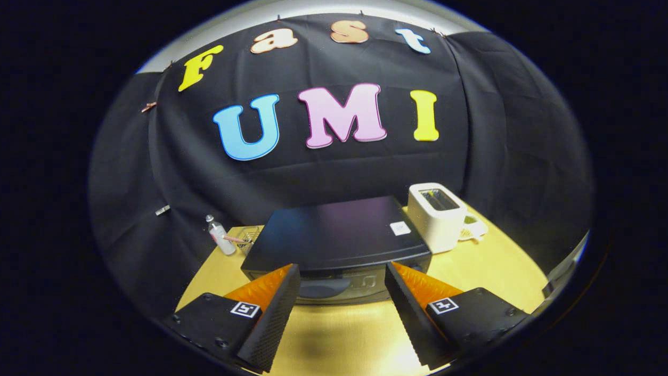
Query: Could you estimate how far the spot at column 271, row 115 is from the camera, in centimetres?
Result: 64.8 centimetres
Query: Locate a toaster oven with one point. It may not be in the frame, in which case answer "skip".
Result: column 334, row 237
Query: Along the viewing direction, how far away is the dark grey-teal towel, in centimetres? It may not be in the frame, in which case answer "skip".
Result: skip
